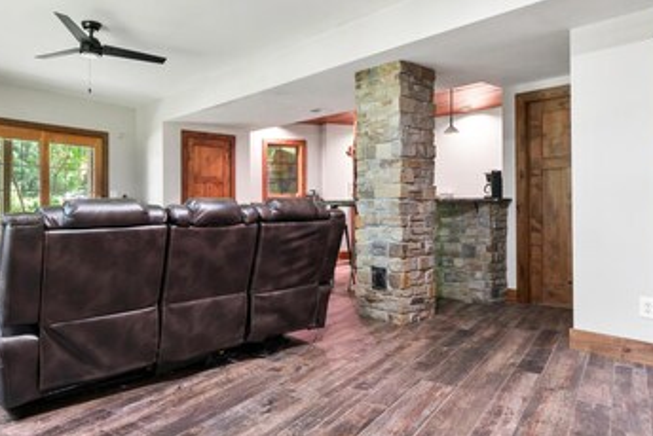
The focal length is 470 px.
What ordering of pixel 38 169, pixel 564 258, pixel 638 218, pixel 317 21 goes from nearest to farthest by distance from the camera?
pixel 638 218 < pixel 317 21 < pixel 564 258 < pixel 38 169

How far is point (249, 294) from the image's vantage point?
2955 millimetres

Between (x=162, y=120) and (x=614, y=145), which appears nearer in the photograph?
(x=614, y=145)

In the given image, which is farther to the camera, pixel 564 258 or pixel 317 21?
pixel 564 258

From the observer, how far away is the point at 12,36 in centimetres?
396

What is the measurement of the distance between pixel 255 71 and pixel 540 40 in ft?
8.73

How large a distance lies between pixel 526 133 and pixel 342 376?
326cm

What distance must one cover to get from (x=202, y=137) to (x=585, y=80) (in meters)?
5.05

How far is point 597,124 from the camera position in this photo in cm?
330

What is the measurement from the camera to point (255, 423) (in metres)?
2.12

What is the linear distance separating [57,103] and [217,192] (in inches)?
98.7

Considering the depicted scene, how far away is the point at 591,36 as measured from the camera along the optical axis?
3.30 metres

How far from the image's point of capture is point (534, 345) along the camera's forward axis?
11.4ft

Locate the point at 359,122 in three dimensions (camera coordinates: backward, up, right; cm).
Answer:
(-433, 88, 27)

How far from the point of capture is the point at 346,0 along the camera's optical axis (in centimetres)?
356

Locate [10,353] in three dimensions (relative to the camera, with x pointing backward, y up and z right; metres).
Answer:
(-1.97, -0.60, -1.41)

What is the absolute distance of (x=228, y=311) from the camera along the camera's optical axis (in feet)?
9.27

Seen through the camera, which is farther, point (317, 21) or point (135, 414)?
point (317, 21)

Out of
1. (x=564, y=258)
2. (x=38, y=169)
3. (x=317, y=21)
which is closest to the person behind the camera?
(x=317, y=21)

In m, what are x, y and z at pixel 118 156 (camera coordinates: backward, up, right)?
(-6.63, 0.91, -3.08)

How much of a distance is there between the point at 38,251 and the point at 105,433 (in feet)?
2.75

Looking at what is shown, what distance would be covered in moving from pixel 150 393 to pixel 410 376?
144 centimetres

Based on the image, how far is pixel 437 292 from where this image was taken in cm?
527
